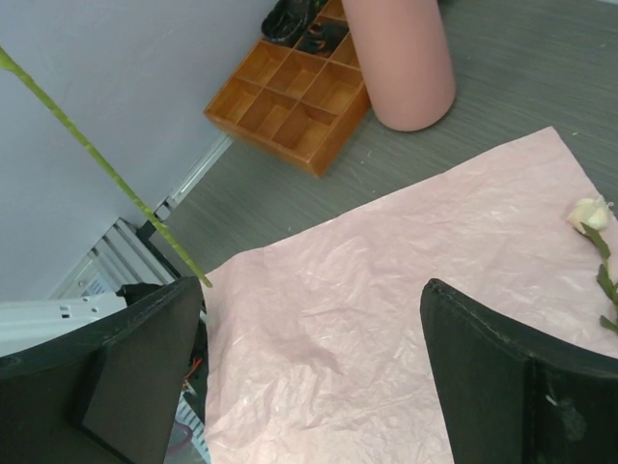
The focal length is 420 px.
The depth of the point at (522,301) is 471 millimeters.
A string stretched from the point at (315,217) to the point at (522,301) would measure 301 millimeters.
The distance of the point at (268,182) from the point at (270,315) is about 229 millimeters.
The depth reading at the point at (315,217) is 628 millimeters.
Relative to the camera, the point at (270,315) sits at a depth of 575 millimeters.
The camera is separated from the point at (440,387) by 126 millimeters.
